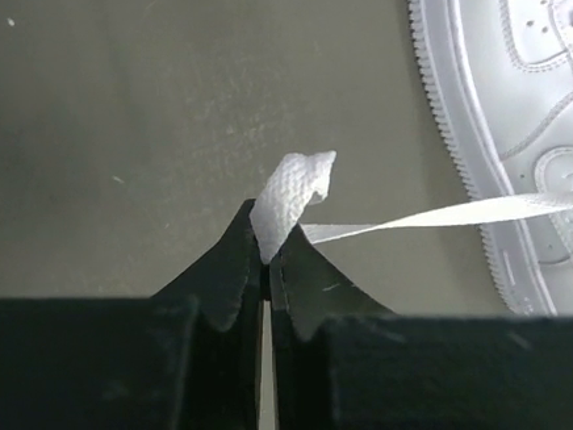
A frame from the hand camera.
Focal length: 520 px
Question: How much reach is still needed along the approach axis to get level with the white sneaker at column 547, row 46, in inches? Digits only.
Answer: 4.2

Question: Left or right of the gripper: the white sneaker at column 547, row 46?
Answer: right

